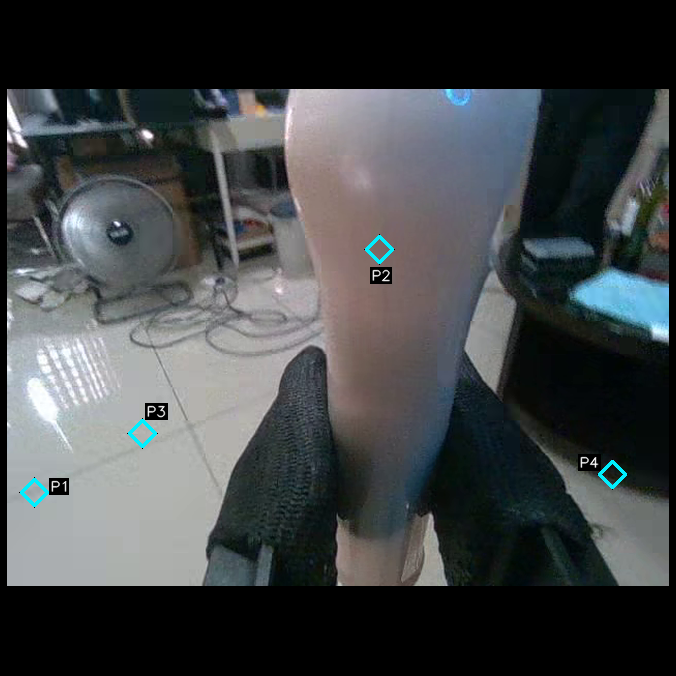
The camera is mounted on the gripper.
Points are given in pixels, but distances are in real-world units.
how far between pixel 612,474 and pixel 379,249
Going straight from pixel 612,474 to pixel 379,249 covers 108.9 centimetres.
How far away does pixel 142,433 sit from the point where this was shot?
The range from the camera to pixel 142,433 is 107.2 centimetres.
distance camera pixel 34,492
The z-distance from the camera to pixel 34,492 is 93.3 centimetres.
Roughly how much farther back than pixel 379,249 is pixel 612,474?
Seen from the camera, pixel 612,474 lies further off than pixel 379,249 by about 86.4 centimetres.
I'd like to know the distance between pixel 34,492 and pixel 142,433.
The distance of pixel 34,492 from pixel 142,433 is about 24.4 centimetres.
